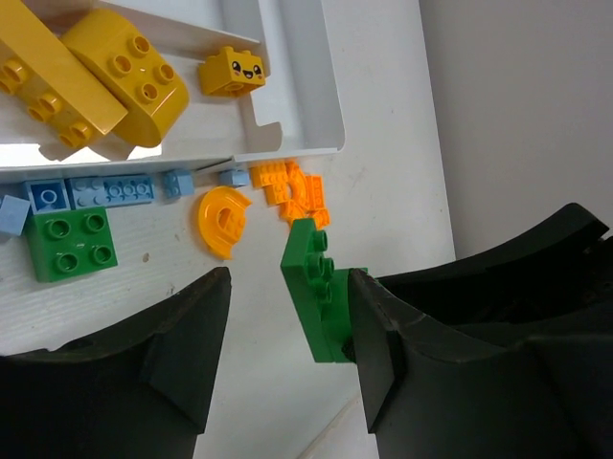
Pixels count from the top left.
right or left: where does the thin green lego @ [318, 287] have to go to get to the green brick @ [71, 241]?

left

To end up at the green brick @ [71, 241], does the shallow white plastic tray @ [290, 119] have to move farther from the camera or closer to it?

closer

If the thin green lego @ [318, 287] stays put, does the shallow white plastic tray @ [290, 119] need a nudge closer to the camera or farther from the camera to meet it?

closer

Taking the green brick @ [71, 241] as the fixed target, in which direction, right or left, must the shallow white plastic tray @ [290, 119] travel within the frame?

left

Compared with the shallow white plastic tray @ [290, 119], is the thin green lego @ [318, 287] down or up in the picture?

down

